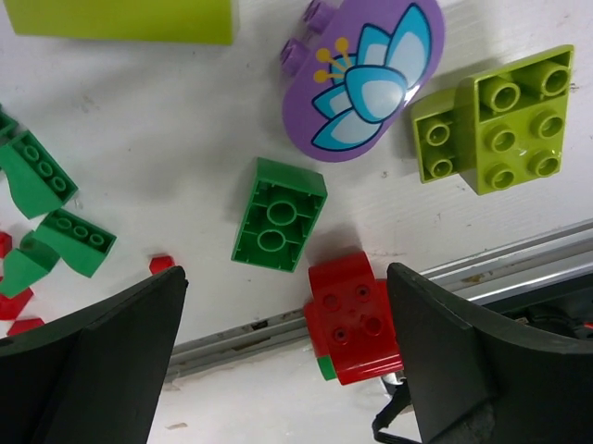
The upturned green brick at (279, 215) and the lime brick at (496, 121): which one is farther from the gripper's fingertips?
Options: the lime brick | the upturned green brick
the lime brick
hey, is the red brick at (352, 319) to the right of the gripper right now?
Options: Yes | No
Yes
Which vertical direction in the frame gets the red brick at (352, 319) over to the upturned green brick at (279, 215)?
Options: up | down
up
